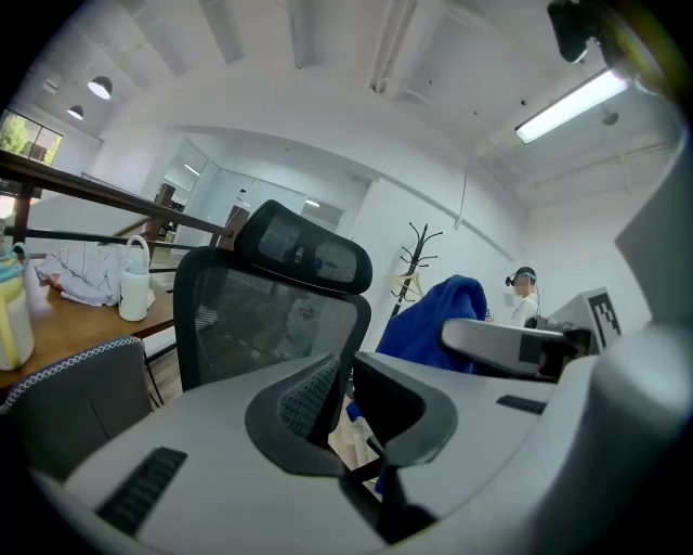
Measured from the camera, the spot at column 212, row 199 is 3.06 metres away.
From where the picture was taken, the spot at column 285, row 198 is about 3.32 metres away.
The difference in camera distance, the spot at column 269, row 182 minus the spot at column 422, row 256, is 1.62 metres.
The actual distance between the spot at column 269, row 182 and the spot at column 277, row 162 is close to 0.53 metres.
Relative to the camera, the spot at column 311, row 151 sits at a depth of 1.55 metres.
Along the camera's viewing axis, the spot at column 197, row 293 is 0.24 metres out.
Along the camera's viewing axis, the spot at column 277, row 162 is 2.91 metres out.
